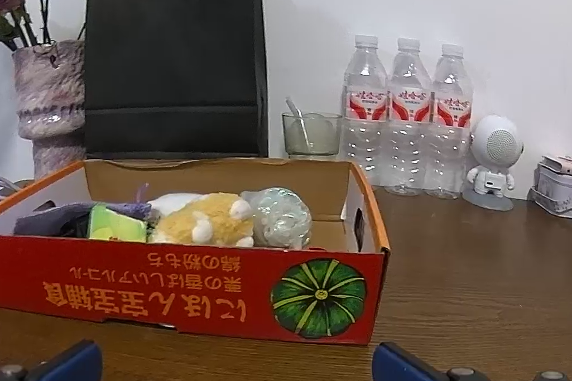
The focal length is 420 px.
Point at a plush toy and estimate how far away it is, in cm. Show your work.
Position in the image: (219, 218)
Endpoints: (163, 216), (253, 221)
Apparent size = √((253 - 163)² + (221 - 216)²) = 90 px
Actual size ≈ 8.0 cm
Depth = focal length · actual size / apparent size = 420 · 8.0 / 90 = 37.3 cm
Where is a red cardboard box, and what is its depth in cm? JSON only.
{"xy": [318, 293], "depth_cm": 24.9}
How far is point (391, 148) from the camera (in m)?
0.548
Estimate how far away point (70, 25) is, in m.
0.610
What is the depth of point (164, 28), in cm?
49.0
